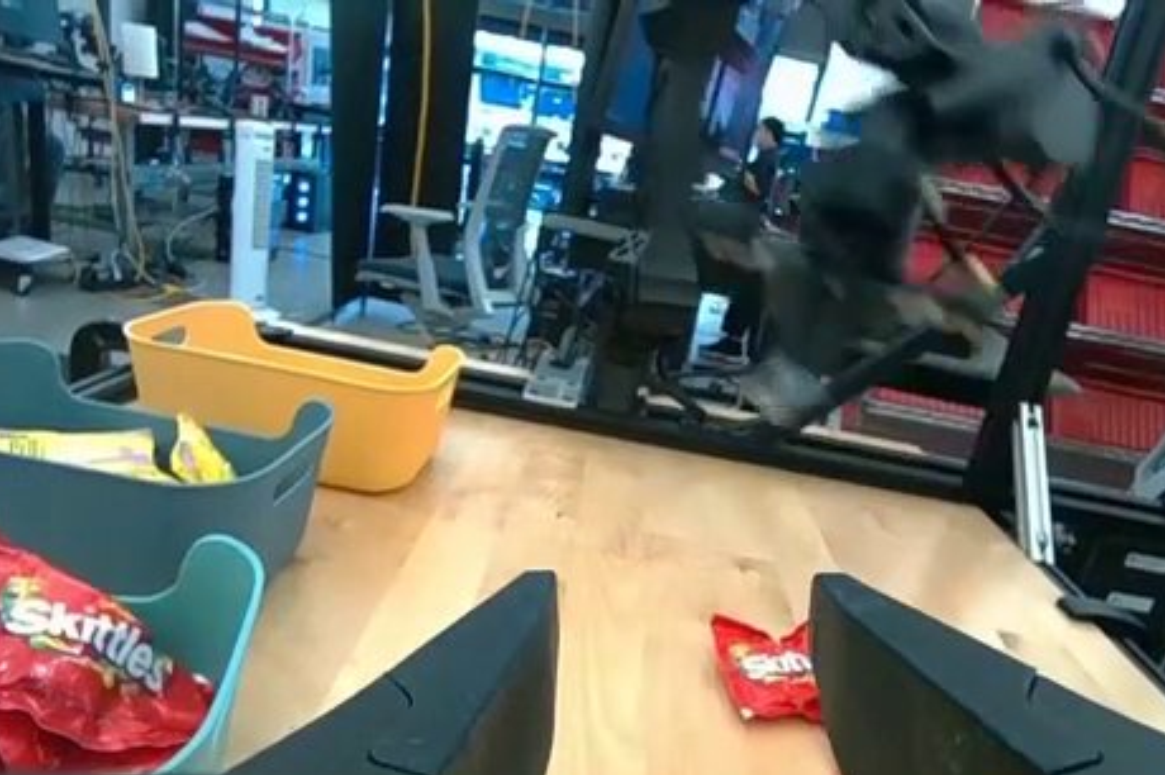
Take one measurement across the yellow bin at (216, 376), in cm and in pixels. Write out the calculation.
Physical size ≈ 19.4 cm
Opposite edges: (133, 363), (443, 427)
Size in pixels = √((443 − 133)² + (427 − 363)²) = 317 px
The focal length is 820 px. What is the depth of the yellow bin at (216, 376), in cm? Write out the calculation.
Distance = focal length × physical size ÷ size in pixels = 820 × 19.4 ÷ 317 = 50.2 cm
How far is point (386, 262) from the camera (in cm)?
326.9
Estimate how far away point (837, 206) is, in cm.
44.0
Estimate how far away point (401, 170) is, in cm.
323.7
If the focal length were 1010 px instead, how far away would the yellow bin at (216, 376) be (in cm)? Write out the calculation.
Distance = focal length × physical size ÷ size in pixels = 1010 × 19.4 ÷ 317 = 61.8 cm
